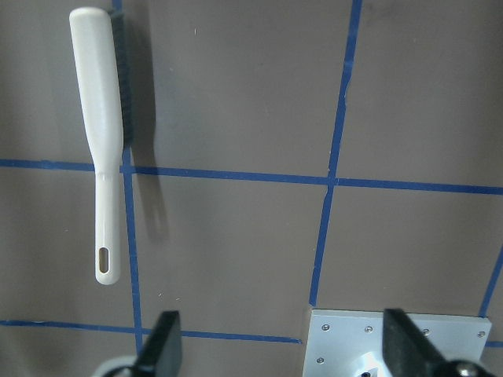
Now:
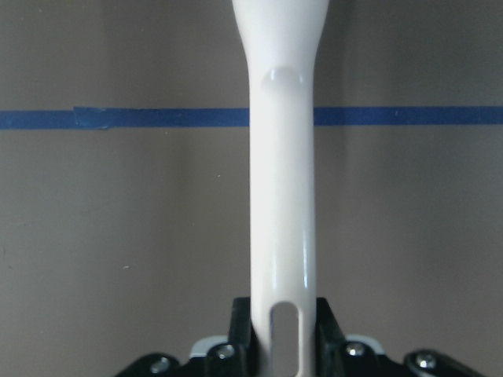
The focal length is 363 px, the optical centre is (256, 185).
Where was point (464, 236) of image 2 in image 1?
[221, 228]
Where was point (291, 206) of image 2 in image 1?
[101, 216]
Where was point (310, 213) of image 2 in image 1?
[109, 219]
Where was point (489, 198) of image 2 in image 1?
[230, 211]
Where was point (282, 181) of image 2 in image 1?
[98, 207]
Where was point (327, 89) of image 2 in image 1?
[148, 159]
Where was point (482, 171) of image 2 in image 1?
[226, 199]
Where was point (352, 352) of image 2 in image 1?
on the gripper
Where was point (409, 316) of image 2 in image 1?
[199, 264]
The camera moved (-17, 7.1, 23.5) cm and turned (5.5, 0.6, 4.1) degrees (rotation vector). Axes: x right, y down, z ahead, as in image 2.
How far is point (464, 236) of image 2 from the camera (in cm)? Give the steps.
Match in image 1: (221, 228)
Lens distortion: small
With the camera's turn undone = (221, 228) rotated by (-5.5, -0.6, -4.1) degrees = (221, 266)
Parallax in x = 221 - 464 = -243 px
Pixels from centre = 221 - 256 = -35 px
Depth = (focal length × move right - pixels from centre × move ahead) / parallax = (363 × (-17) - (-35) × 23.5) / (-243) = (-6171 - (-822.5)) / (-243) = -5348.5 / (-243) = 22.0 cm
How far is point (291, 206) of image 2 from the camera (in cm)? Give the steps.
Match in image 1: (101, 216)
Lens distortion: small
With the camera's turn undone = (101, 216) rotated by (-5.5, -0.6, -4.1) degrees = (98, 263)
Parallax in x = 98 - 291 = -193 px
Pixels from centre = 98 - 256 = -158 px
Depth = (focal length × move right - pixels from centre × move ahead) / parallax = (363 × (-17) - (-158) × 23.5) / (-193) = (-6171 - (-3713)) / (-193) = -2458 / (-193) = 12.7 cm
